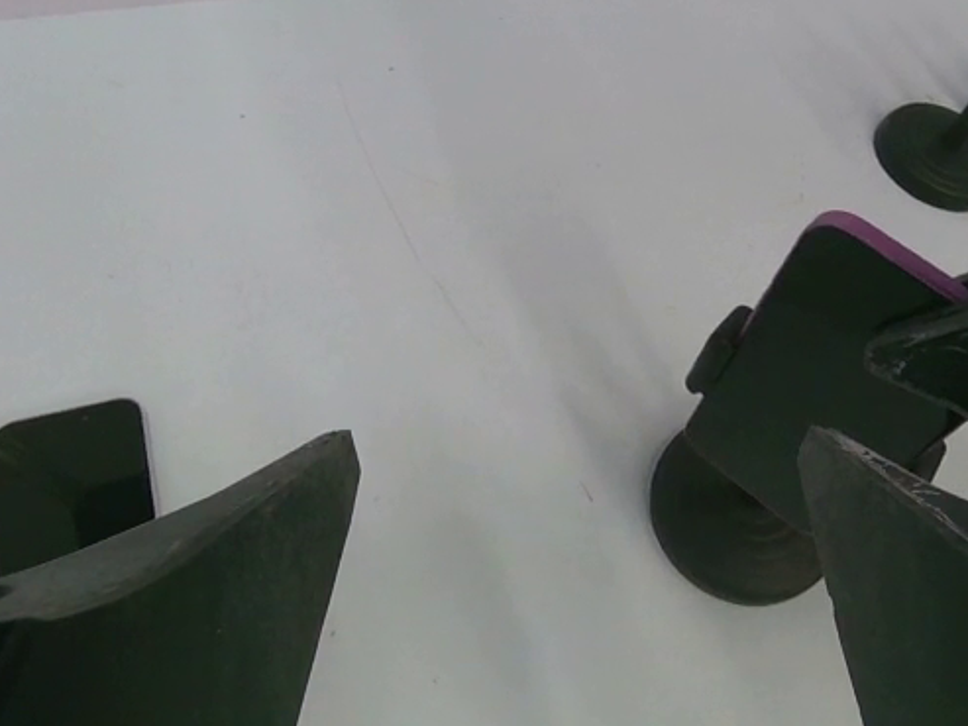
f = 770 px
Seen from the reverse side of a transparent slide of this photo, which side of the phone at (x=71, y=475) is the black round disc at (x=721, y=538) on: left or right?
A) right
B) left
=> B
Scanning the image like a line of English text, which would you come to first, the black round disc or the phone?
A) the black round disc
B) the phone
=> B
